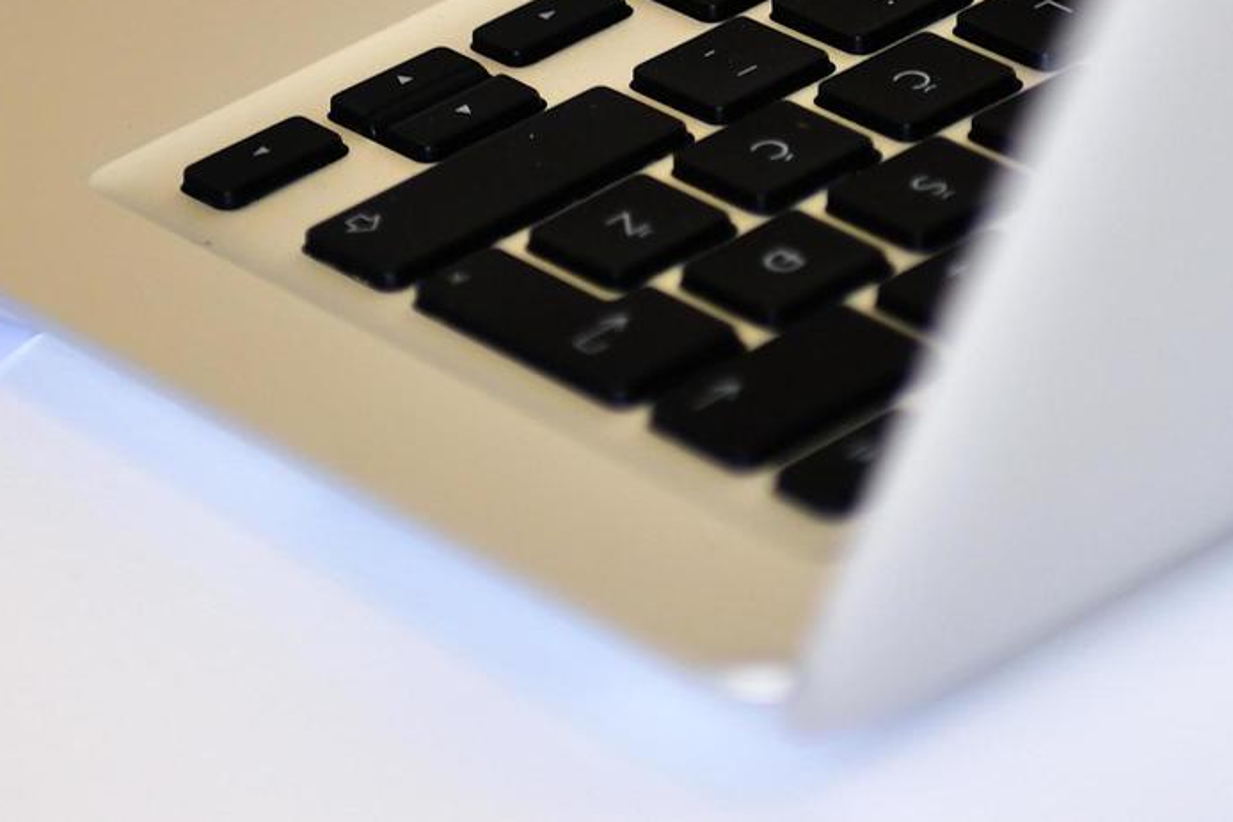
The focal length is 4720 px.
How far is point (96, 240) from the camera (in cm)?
54.1
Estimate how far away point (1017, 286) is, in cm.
42.2
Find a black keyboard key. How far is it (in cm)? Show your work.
Location: (494, 189)
Endpoints: (322, 261), (665, 112)
Span in the image = sqrt((665 - 322)^2 + (261 - 112)^2) = 374 px
True span ≈ 4.2 cm
Distance from the camera = focal length * true span / span in the image = 4720 * 4.2 / 374 = 53.0 cm
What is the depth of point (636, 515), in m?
0.481
